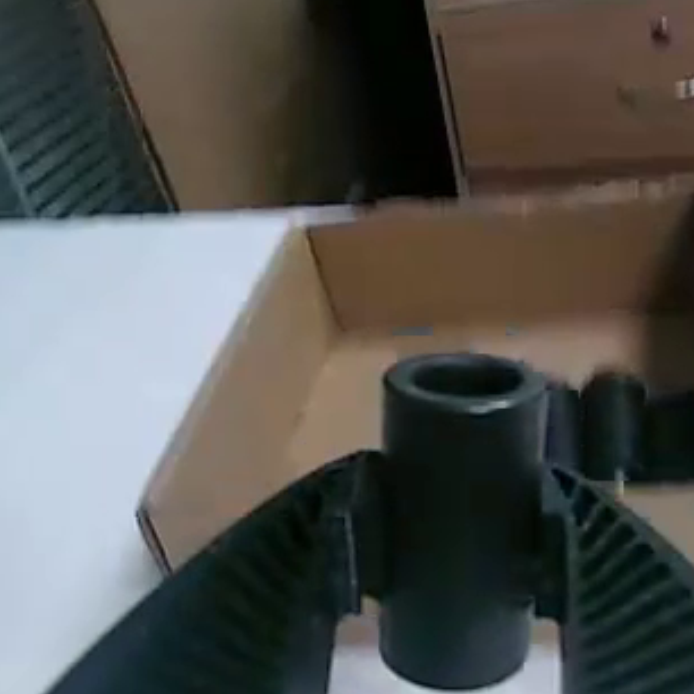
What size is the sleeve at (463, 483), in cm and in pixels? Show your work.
Real span ≈ 4.3 cm
Endpoints: (462, 690), (465, 352)
Span in pixels = √((465 − 462)² + (690 − 352)²) = 338 px
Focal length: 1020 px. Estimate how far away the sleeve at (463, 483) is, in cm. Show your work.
Depth = focal length × real span ÷ span in pixels = 1020 × 4.3 ÷ 338 = 13.0 cm
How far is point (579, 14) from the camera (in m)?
1.007
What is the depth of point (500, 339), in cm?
36.4
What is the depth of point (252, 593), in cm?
10.5
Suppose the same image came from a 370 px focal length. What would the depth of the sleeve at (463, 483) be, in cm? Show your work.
Depth = focal length × real span ÷ span in pixels = 370 × 4.3 ÷ 338 = 4.7 cm
